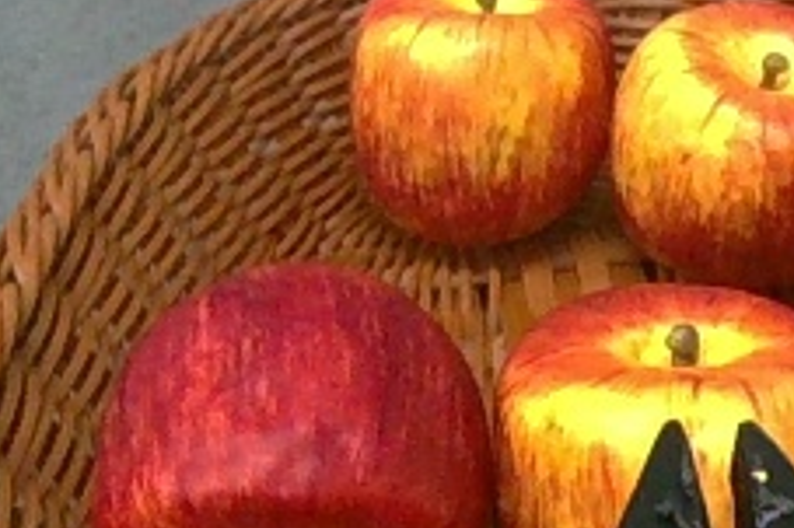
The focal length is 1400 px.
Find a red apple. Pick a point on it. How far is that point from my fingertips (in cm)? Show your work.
Where the fingertips would meet: pixel (676, 443), depth ≈ 10.2 cm
Red apple: pixel (480, 57), depth ≈ 34.5 cm
Forward = object depth - fingertip depth = 34.5 - 10.2 = 24.3 cm
Right of the fingertips ≈ -2.7 cm
Down from the fingertips ≈ -4.4 cm
Total distance = √(forward² + right² + down²) = √(24.3² + (-2.7)² + (-4.4)²) = 24.8 cm
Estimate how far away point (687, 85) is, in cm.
33.2
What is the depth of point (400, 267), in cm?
37.2
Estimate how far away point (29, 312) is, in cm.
27.0
